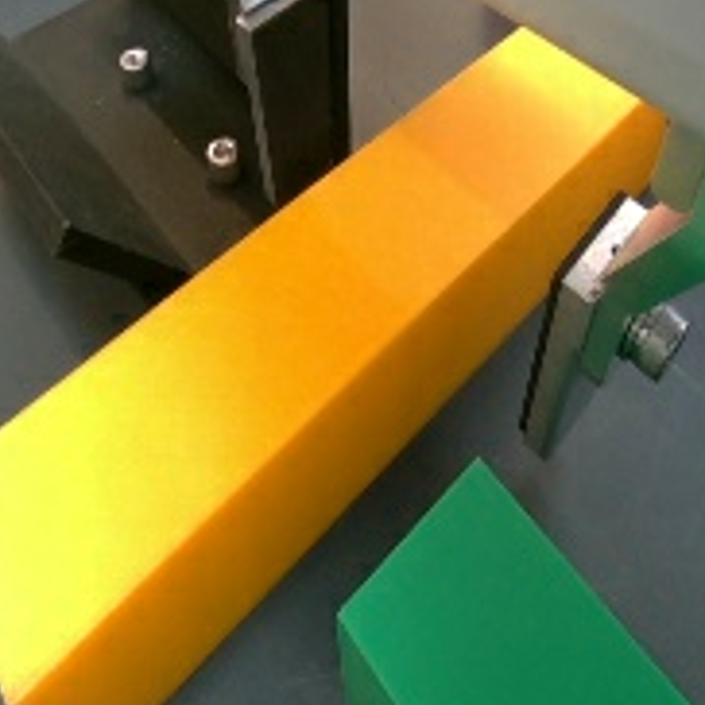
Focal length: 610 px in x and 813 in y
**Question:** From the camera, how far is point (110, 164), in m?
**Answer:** roughly 0.193 m

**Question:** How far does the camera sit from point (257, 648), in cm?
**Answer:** roughly 12.8 cm

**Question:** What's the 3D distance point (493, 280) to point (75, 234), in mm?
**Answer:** roughly 95 mm

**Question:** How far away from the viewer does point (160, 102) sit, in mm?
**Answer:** roughly 208 mm

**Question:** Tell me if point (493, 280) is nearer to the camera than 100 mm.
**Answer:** nope

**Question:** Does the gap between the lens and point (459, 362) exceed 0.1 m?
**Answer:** yep

